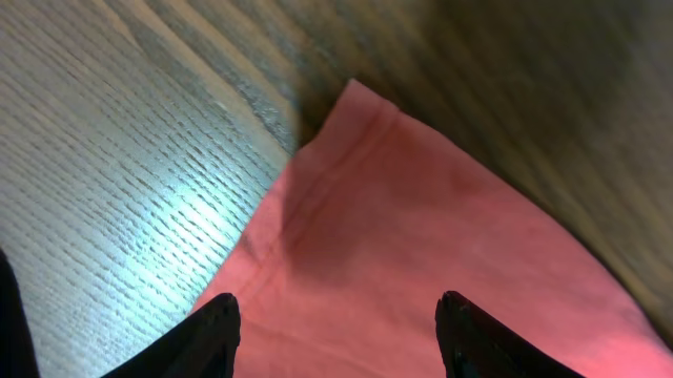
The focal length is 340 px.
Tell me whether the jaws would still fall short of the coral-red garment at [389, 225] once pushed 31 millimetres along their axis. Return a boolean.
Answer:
True
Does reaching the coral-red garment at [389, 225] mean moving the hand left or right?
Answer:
Right, that's it.
